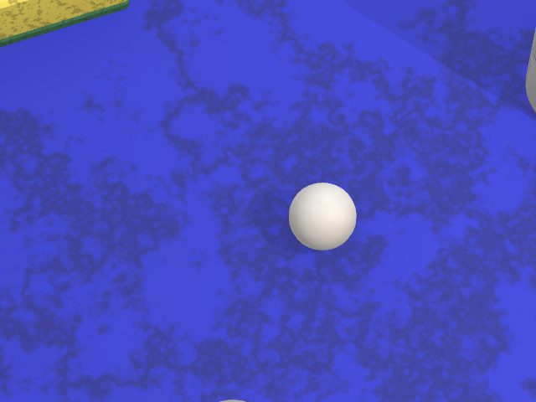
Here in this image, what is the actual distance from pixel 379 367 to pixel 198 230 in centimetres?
11.0

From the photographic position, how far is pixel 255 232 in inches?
41.16

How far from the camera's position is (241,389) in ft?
3.313

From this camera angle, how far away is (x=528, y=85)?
41.97 inches

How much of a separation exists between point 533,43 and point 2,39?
261 millimetres

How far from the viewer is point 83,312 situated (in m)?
1.028

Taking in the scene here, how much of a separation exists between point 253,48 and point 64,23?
0.095 metres

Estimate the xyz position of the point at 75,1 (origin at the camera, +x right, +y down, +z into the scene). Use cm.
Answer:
(-9.4, -9.8, 107.8)

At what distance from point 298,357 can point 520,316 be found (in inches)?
4.15

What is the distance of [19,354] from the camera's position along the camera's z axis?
3.341 feet

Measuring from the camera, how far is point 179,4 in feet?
3.615

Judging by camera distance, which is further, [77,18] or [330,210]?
[77,18]

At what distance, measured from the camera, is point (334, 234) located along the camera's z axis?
1019 millimetres

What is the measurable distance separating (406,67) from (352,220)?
0.101 m

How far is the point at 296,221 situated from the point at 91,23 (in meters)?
0.160

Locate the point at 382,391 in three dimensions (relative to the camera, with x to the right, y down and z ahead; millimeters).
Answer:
(52, 87, 1009)

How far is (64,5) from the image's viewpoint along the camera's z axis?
3.535 feet

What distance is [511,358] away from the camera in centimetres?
101.6

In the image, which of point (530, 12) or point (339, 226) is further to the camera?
point (530, 12)

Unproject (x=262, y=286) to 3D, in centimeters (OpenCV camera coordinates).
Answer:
(-0.3, 4.0, 103.3)

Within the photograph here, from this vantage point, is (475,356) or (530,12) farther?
(530,12)
